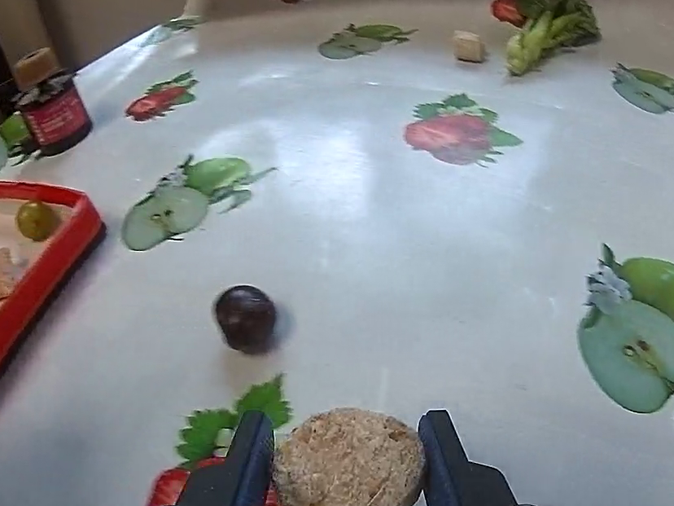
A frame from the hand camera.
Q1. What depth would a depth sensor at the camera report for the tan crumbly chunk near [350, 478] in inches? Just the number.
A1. 4.0

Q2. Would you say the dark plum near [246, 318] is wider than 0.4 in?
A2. yes

